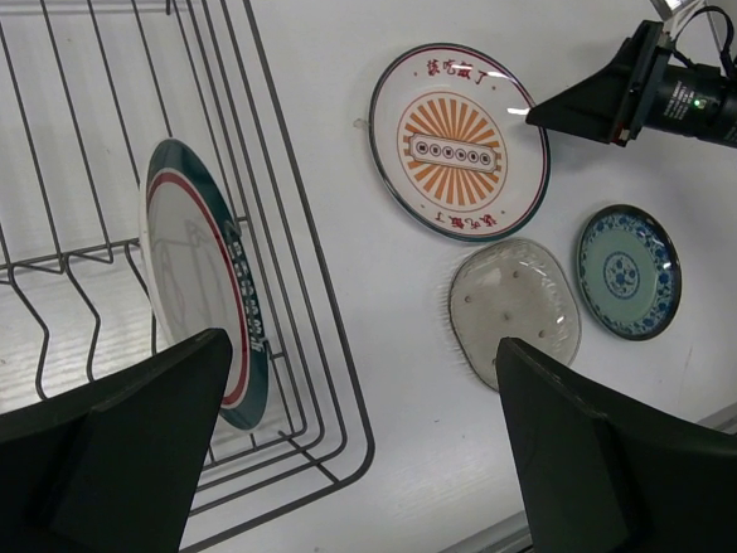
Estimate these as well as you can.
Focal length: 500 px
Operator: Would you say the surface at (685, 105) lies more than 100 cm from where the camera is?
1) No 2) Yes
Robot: 1
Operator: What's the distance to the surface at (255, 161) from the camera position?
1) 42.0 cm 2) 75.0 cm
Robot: 1
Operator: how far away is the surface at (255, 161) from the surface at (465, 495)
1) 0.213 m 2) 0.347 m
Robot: 2
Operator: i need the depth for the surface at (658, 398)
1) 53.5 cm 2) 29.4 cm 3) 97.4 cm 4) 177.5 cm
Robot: 1
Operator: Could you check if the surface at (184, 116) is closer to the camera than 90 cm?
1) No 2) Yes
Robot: 2
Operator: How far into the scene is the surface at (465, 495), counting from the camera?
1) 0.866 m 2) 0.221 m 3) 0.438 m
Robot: 3
